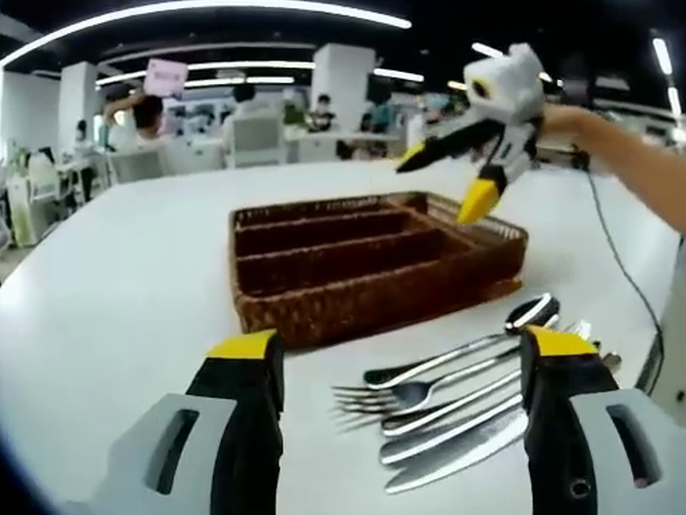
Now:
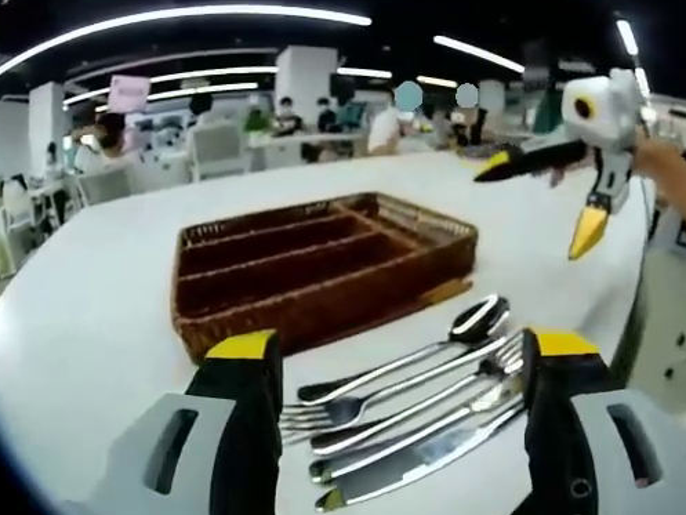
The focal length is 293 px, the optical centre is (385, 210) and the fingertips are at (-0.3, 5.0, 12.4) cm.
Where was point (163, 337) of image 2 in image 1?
[217, 315]
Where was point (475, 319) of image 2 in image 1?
[529, 316]
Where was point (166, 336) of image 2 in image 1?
[221, 314]
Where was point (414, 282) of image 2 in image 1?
[471, 278]
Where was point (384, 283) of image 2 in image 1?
[444, 277]
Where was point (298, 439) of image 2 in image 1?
[367, 422]
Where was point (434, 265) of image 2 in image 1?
[489, 263]
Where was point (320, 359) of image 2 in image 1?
[384, 345]
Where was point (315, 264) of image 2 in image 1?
[375, 254]
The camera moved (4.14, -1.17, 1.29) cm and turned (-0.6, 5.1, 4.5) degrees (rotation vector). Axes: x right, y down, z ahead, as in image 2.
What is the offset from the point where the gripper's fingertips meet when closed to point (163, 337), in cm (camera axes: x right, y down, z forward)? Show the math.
In image 1: (217, 315)
Lens distortion: too large to triangulate
Depth by eye ≈ 20.7 cm
Right of the camera ≈ -22.1 cm
Down from the camera ≈ 12.6 cm
Offset = (right, down, depth) − fingertips = (-22.1, 12.6, 20.7) − (-0.3, 5.0, 12.4) = (-21.8, 7.6, 8.3) cm
Between the fingers? no
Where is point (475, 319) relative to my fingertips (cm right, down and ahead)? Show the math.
In image 1: (529, 316)
Lens distortion: too large to triangulate
Depth by eye ≈ 23.5 cm
Right of the camera ≈ 7.8 cm
Down from the camera ≈ 9.5 cm
Offset = (right, down, depth) − fingertips = (7.8, 9.5, 23.5) − (-0.3, 5.0, 12.4) = (8.1, 4.5, 11.1) cm
Between the fingers? no
